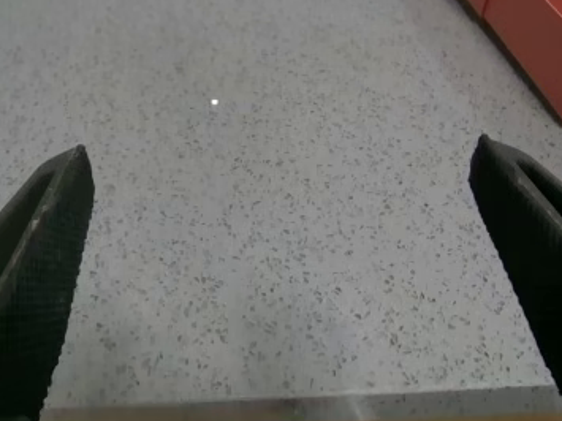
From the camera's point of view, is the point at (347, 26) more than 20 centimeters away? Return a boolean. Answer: true
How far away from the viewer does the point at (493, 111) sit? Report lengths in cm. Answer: 41.3
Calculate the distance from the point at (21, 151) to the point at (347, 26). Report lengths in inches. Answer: 12.4
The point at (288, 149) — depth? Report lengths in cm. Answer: 37.4
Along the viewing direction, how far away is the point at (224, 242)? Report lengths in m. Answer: 0.317
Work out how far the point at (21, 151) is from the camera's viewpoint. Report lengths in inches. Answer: 14.2
